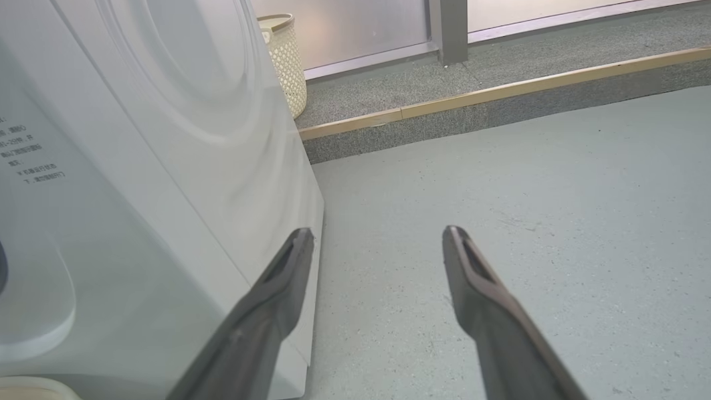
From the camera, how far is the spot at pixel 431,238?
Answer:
27.3 inches.
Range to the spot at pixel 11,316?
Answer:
14.5 inches.
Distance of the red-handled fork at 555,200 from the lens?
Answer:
Not in the image.
